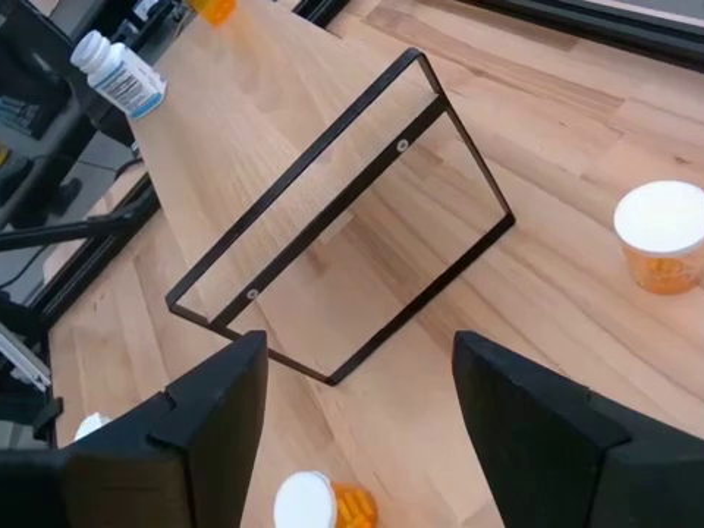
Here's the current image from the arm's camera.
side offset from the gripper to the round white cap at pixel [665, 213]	Right by 176 mm
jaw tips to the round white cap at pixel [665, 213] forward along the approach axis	154 mm
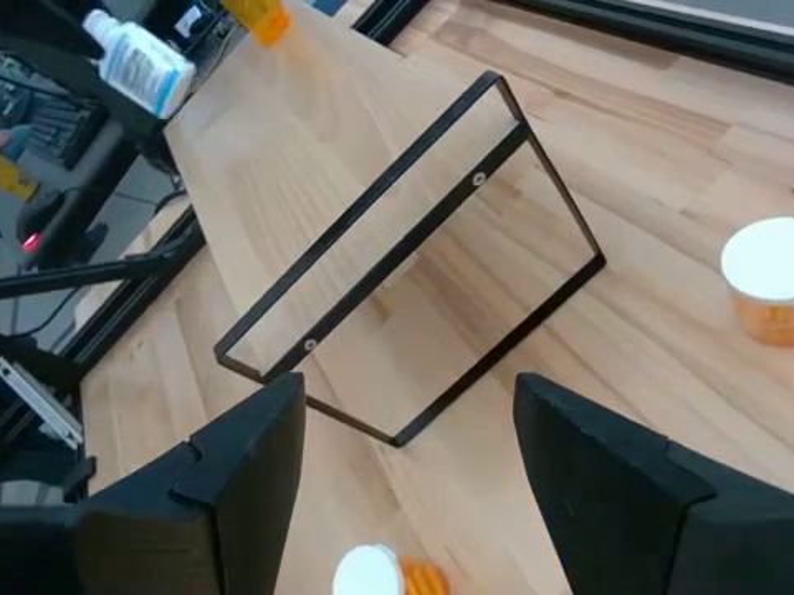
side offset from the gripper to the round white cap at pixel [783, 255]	Right by 187 mm
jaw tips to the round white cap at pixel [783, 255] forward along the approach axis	148 mm
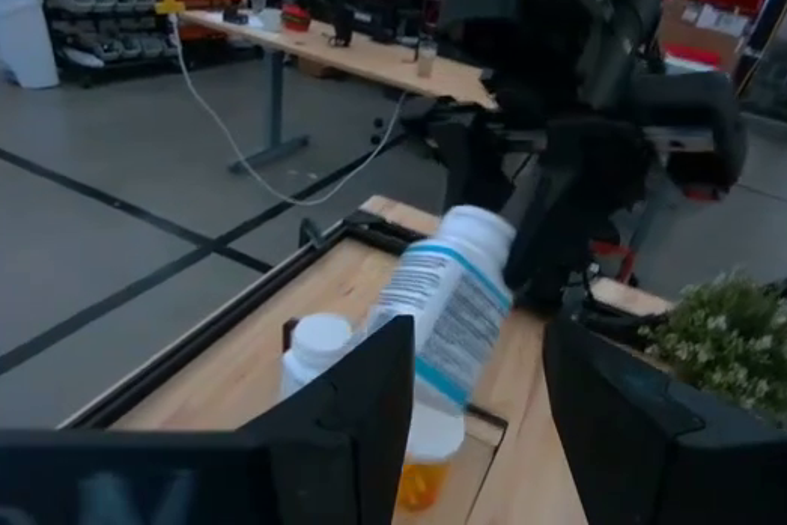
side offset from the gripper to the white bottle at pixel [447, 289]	Left by 8 mm
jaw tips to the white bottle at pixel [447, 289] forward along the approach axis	86 mm
